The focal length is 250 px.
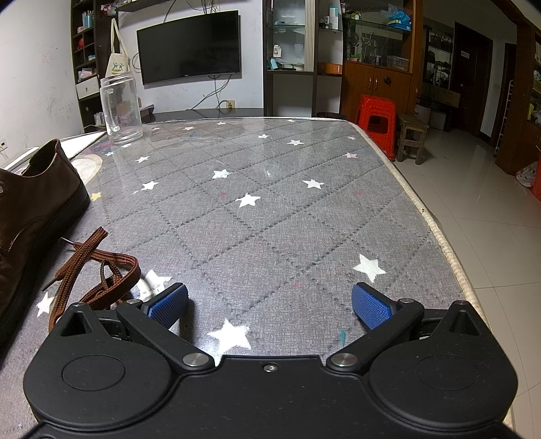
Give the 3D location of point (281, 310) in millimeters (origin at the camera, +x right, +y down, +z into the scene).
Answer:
(6, 51, 143)

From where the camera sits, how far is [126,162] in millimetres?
325

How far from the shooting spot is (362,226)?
207mm

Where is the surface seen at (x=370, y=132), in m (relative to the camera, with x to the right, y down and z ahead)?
(0.793, -0.728, 1.809)

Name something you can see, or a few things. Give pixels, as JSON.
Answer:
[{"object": "brown lace", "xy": [131, 278]}]

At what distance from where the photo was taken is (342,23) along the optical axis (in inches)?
59.67

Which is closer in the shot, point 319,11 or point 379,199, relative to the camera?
point 379,199

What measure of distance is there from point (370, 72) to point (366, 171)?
2.070 m

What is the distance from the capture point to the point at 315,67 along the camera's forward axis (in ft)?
5.102

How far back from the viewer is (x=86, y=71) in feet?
5.449

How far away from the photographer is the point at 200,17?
157.9 cm

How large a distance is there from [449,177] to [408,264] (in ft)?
7.351

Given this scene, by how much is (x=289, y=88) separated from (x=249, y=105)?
0.414m

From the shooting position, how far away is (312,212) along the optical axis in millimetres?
222

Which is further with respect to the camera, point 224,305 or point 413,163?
point 413,163

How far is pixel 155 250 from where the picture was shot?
0.594 ft

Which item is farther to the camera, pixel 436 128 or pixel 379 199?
pixel 436 128

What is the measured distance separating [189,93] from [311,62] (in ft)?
3.961
